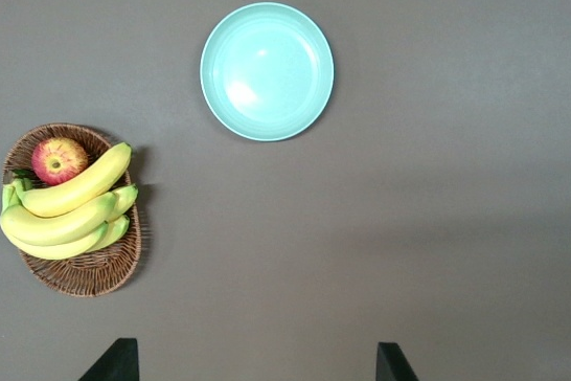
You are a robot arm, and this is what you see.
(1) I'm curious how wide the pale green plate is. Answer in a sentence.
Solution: The span of the pale green plate from edge to edge is 20.0 centimetres.
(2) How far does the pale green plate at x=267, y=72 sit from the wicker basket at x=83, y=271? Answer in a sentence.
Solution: From the wicker basket to the pale green plate it is 44.6 centimetres.
